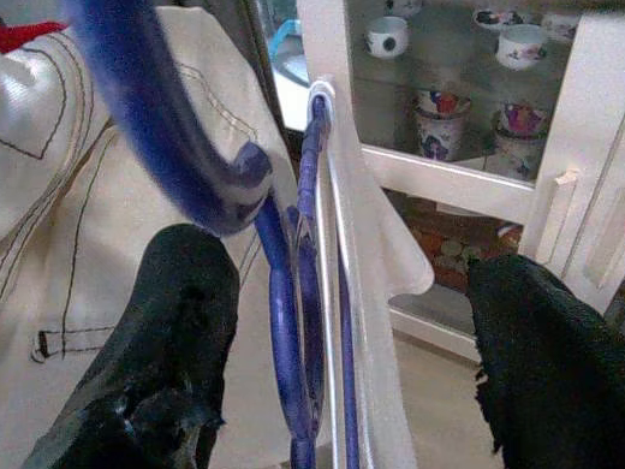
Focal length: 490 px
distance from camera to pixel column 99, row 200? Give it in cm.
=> Roughly 19 centimetres from the viewpoint.
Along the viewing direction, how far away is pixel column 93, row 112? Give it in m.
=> About 0.18 metres.
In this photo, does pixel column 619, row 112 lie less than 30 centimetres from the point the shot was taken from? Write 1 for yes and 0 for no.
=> 0
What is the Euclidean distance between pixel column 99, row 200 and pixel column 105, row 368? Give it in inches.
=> Just about 6 inches.
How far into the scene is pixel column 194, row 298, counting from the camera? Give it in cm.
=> Around 8 centimetres.
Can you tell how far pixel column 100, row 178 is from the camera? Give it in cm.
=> 19 centimetres or so.
